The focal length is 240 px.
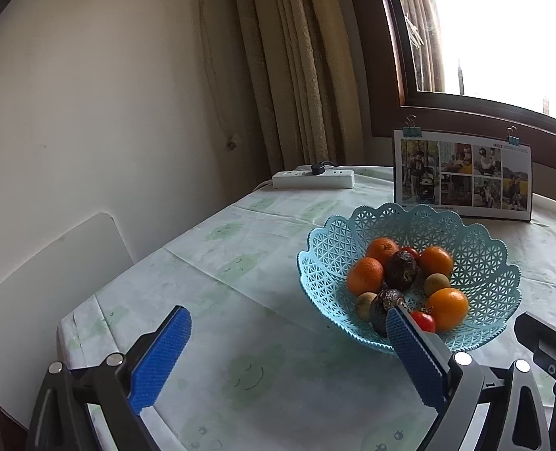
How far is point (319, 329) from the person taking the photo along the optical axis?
206 millimetres

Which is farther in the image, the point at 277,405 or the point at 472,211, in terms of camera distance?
the point at 472,211

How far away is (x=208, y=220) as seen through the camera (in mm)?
473

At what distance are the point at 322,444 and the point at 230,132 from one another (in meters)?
0.868

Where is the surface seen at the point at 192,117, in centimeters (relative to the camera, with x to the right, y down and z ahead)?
(-27.4, -34.7, 69.3)

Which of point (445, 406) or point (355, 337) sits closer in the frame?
point (445, 406)

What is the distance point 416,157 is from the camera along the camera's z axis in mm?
340

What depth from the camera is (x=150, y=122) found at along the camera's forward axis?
59.6 cm

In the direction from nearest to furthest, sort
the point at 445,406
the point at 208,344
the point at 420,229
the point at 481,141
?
the point at 445,406 < the point at 208,344 < the point at 420,229 < the point at 481,141

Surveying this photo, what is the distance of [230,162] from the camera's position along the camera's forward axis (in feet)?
2.752

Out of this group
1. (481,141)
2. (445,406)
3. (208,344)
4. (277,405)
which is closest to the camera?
(445,406)

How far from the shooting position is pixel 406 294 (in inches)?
8.40

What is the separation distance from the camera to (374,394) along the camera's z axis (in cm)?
13.7

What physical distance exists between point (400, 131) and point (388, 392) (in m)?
0.366

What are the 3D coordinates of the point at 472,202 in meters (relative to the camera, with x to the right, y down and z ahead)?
(0.326, -0.045, 0.313)

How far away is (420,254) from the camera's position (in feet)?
0.833

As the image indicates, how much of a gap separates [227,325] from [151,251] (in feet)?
1.845

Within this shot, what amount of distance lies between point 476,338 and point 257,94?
2.938 feet

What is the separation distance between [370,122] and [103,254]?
96.5 centimetres

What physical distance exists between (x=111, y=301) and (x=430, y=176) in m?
0.531

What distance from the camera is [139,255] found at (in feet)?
2.110

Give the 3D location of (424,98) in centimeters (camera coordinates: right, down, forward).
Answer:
(53.4, -48.5, 69.3)

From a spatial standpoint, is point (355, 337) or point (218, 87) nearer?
point (355, 337)
